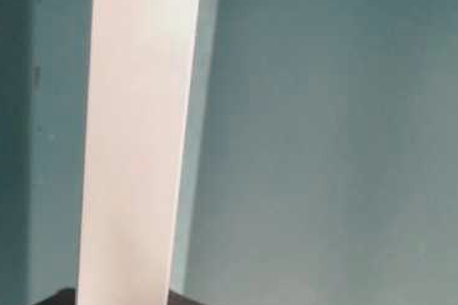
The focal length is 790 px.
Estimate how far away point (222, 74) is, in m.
0.23
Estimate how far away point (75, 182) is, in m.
0.24
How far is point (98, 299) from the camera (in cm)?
13.0
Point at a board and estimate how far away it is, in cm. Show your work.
Location: (137, 162)
Edge pixels: (79, 253), (171, 258)
Size in pixels = √((171 - 79)² + (258 - 253)²) = 92 px
True size ≈ 1.5 cm
Distance from the camera = focal length × true size / size in pixels = 790 × 1.5 / 92 = 12.9 cm
